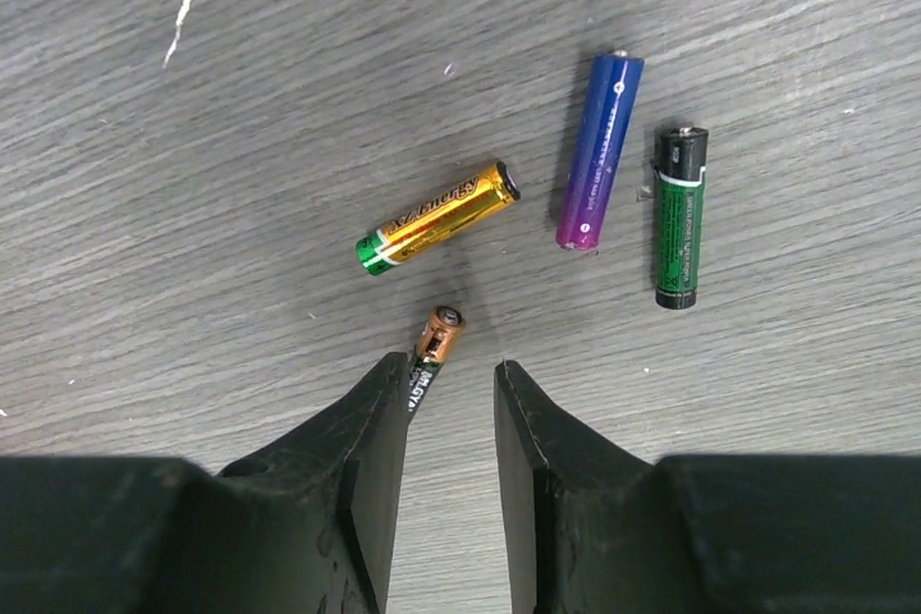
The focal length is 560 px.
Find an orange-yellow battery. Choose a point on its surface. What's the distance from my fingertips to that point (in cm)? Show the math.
Where the fingertips would meet: at (449, 371), depth ≈ 14.9 cm
Orange-yellow battery: at (439, 218), depth ≈ 13.2 cm
Forward = object depth - fingertip depth = 13.2 - 14.9 = -1.7 cm
Right of the fingertips ≈ -0.2 cm
Down from the fingertips ≈ -3.8 cm
Distance = √(forward² + right² + down²) = √((-1.7)² + (-0.2)² + (-3.8)²) = 4.2 cm
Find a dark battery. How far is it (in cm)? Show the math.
Location: (679, 215)
Edge pixels: (672, 309), (681, 127)
Span in pixels = √((681 - 672)² + (309 - 127)²) = 182 px
Real span ≈ 4.3 cm
Distance = focal length · real span / span in pixels = 560 · 4.3 / 182 = 13.2 cm
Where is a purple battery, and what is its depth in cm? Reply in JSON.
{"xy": [599, 150], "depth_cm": 12.0}
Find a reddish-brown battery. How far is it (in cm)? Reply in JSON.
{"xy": [436, 337], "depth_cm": 14.9}
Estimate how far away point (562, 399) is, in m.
0.166
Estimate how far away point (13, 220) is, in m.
0.155
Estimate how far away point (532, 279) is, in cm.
14.7
